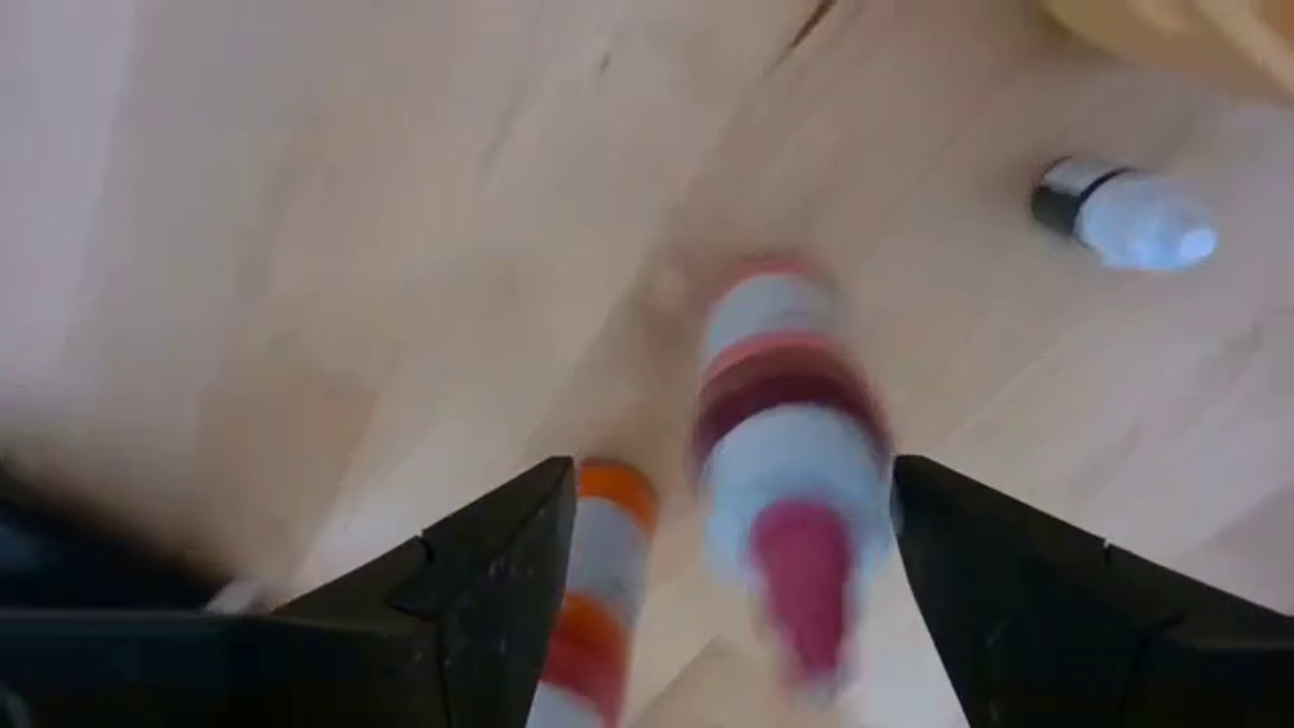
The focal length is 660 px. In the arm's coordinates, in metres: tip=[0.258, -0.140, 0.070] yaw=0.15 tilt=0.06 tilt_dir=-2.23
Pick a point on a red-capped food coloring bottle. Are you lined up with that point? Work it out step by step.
Red-capped food coloring bottle: at (793, 445)
Spot straight below the gripper: (713, 485)
Error right in the image: about 0.013 m
Error up in the image: about 0.009 m
Image right, in the arm's axes = (cos(yaw), sin(yaw)) = (cos(0.15), sin(0.15)) = (0.989, 0.149)
Image up, in the arm's axes = (-sin(yaw), cos(yaw)) = (-0.149, 0.989)
Move = error right * image right + error up * image up = 0.013 * (0.989, 0.149) + 0.009 * (-0.149, 0.989) = (0.012, 0.011) m
Target = tip + move = (0.258, -0.140) + (0.012, 0.011) = (0.270, -0.129) m
Distance to move = sqrt(0.012^2 + 0.011^2) = 0.016 m
Lined up (within 0.02 m)? 0.016 < 0.02, so yes
